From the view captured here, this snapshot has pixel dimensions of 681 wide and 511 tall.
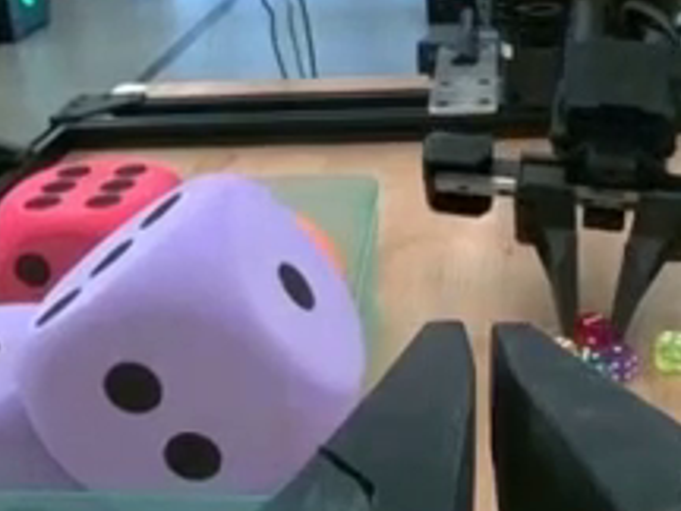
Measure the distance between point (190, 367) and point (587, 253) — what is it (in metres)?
0.31

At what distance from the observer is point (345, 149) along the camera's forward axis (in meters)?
0.74

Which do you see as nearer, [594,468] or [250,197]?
[594,468]

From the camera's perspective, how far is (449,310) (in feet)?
1.71

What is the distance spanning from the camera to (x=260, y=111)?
805 mm

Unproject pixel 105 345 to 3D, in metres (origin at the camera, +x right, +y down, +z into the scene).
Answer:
(-0.071, 0.027, 0.317)

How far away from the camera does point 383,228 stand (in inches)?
24.38

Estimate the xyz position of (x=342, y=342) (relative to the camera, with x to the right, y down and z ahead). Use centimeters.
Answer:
(0.1, 2.6, 31.7)

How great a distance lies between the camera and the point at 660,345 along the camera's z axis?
1.532 feet

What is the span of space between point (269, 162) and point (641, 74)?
0.34 metres

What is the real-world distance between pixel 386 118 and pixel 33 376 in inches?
18.49

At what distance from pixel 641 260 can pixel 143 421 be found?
0.25m

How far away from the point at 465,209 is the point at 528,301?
0.06 meters

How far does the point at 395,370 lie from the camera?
0.10 m

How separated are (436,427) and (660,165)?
0.43 m

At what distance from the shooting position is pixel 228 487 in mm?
327

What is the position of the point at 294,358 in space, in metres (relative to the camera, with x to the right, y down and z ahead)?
(-0.013, 0.030, 0.308)

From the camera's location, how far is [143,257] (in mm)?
313

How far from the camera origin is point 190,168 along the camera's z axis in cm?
73.4

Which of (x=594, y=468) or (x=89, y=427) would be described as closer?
(x=594, y=468)
